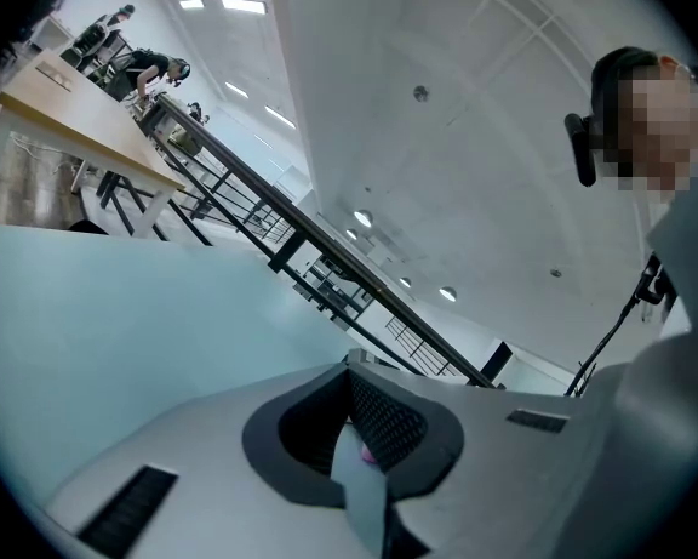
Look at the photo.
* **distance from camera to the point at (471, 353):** 159.8 in
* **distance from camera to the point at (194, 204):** 72.5 in
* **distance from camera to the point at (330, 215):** 257.4 in
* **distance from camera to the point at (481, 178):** 81.4 in
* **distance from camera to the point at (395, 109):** 80.4 in
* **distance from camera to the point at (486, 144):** 64.8 in
